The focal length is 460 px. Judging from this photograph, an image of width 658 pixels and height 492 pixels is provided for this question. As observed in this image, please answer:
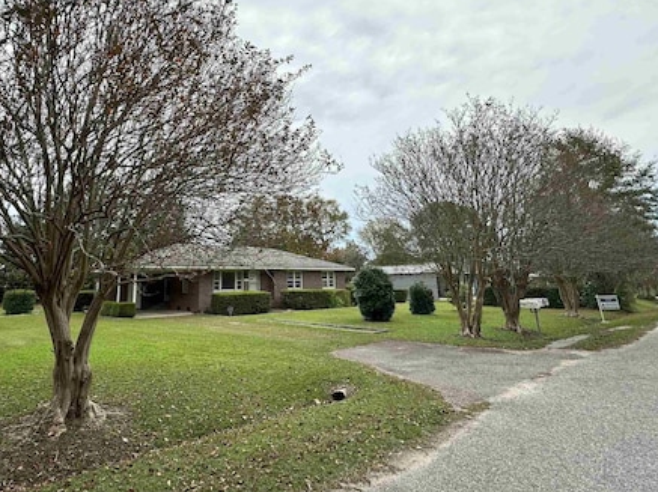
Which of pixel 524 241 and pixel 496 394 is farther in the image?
pixel 524 241

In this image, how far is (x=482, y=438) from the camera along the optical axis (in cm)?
538

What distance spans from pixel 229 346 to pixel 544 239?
880 cm

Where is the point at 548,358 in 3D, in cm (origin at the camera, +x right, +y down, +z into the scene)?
(453, 230, 1058)

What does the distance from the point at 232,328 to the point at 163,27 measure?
40.1 ft

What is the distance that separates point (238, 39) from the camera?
5.40m

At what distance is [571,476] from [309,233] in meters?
4.17

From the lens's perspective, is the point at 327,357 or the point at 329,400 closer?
the point at 329,400

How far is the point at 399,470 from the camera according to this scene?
4469 mm

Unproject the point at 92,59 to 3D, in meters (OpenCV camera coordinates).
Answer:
(-2.45, -1.94, 4.39)

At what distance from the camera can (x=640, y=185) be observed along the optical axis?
27623mm

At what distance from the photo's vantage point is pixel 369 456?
4.72 meters

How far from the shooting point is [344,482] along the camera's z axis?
13.6 feet

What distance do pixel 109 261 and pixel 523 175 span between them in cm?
1131

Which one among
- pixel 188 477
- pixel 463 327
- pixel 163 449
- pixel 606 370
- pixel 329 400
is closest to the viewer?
pixel 188 477

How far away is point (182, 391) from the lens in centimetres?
711

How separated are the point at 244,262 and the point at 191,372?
2.26 m

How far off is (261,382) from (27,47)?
19.3 ft

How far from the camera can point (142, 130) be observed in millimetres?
4708

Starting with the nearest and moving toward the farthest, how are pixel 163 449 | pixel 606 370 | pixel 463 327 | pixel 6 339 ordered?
pixel 163 449 < pixel 606 370 < pixel 6 339 < pixel 463 327

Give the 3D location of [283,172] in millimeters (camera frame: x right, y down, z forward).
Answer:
(-595, -955, 5820)

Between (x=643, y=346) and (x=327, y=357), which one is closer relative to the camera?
(x=327, y=357)

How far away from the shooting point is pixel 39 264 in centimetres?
511
